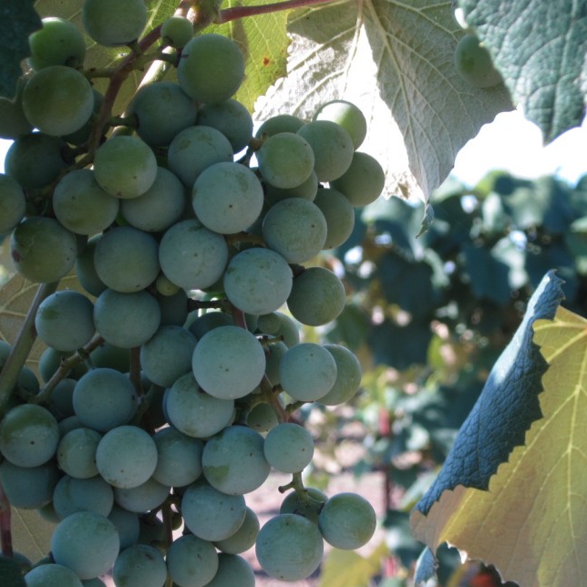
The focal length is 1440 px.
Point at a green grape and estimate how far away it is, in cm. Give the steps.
Location: (229, 362)
Endpoints: (209, 332), (248, 393)
Span in the image = sqrt((248 - 209)^2 + (393 - 332)^2) = 72 px
Actual span ≈ 1.3 cm
Depth = focal length * actual span / span in the image = 1440 * 1.3 / 72 = 26.0 cm
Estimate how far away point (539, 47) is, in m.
0.255
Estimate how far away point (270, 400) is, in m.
0.281
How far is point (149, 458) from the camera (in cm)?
26.5
